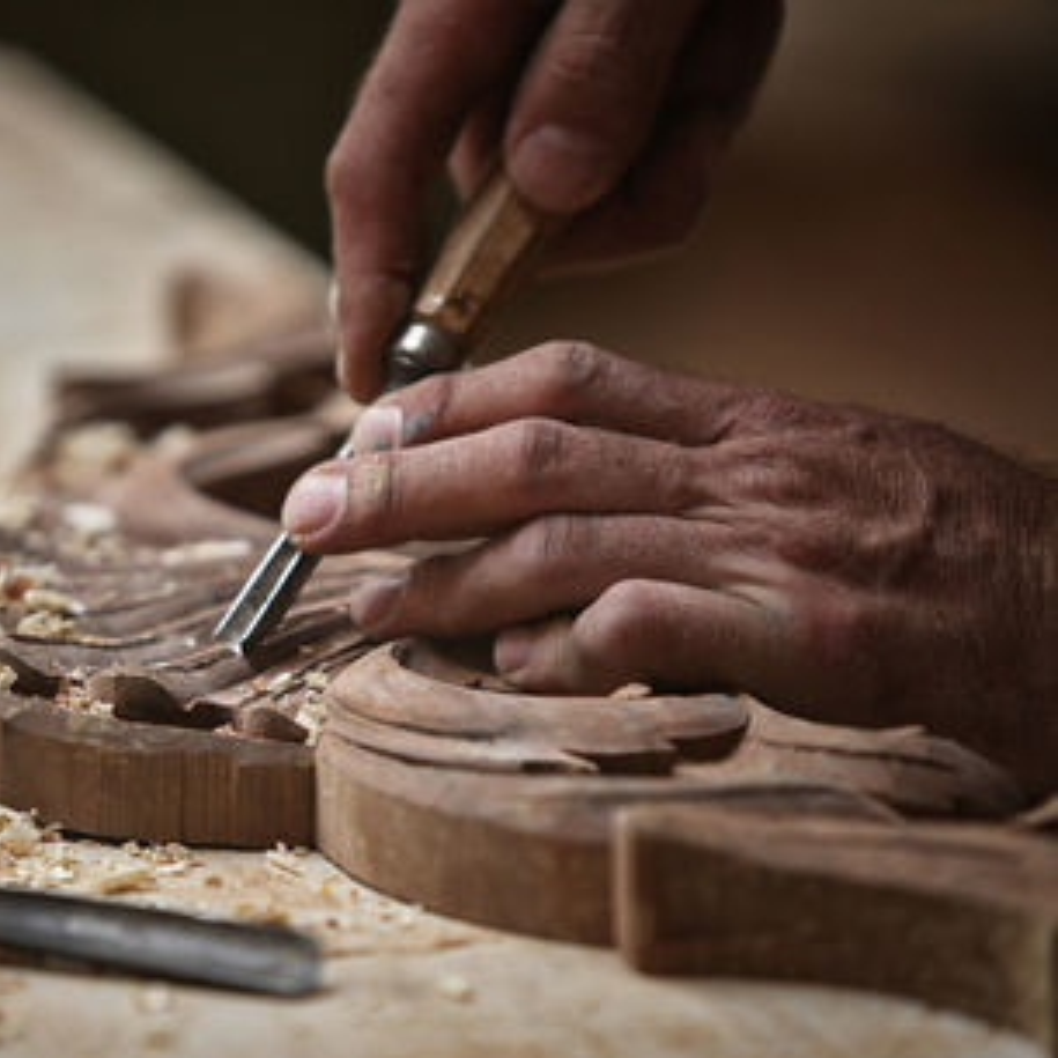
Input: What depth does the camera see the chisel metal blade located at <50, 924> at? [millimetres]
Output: I'd estimate 557 mm.
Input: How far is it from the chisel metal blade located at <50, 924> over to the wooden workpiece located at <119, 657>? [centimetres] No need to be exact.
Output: Looks like 11 cm.
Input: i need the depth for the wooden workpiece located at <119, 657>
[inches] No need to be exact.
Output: 26 in from the camera.
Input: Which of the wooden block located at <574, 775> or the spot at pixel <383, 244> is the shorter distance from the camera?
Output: The wooden block located at <574, 775>.
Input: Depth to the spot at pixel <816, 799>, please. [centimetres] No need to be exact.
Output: The camera is 56 cm from the spot at pixel <816, 799>.
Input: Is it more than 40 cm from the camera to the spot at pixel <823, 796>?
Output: yes
